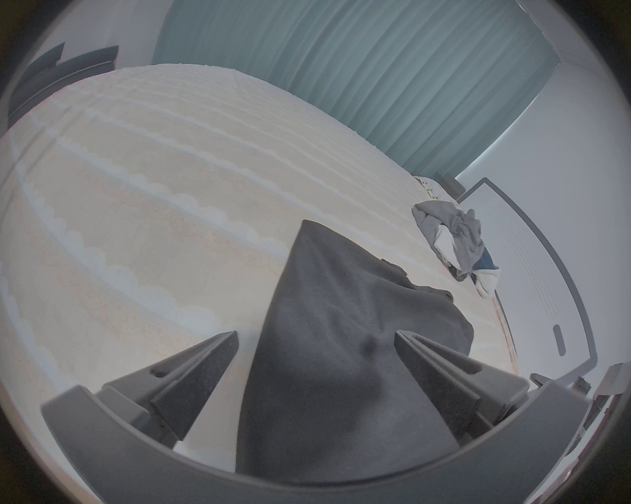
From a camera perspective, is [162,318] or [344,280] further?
[344,280]

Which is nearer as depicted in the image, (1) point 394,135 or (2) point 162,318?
(2) point 162,318

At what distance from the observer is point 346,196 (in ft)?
0.879

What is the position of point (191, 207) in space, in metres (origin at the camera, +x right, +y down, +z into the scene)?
(-0.101, -0.037, 0.120)

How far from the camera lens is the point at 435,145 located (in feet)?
3.673

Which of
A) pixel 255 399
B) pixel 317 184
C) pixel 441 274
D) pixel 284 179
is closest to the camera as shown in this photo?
pixel 255 399

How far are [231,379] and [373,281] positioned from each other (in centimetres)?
13.0

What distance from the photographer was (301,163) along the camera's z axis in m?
0.257

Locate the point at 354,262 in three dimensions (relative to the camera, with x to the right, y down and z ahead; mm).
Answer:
(35, 9, 149)

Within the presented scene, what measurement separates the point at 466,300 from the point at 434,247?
0.576 feet

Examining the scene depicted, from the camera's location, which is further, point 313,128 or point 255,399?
point 313,128

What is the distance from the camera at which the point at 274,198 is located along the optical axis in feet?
0.577

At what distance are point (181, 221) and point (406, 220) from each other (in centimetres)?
42.1

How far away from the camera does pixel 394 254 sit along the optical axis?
0.244m

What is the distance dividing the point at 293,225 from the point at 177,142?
0.179 meters

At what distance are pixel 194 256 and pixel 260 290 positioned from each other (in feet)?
0.173

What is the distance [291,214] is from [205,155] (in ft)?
0.412

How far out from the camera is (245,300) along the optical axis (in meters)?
0.106

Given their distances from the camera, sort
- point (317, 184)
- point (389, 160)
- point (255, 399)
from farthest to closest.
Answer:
point (389, 160)
point (317, 184)
point (255, 399)

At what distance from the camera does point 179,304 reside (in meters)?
0.082

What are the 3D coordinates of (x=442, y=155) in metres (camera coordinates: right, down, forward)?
(1.153, -0.867, 1.172)

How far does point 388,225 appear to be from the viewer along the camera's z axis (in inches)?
11.53

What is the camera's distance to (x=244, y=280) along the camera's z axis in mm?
113
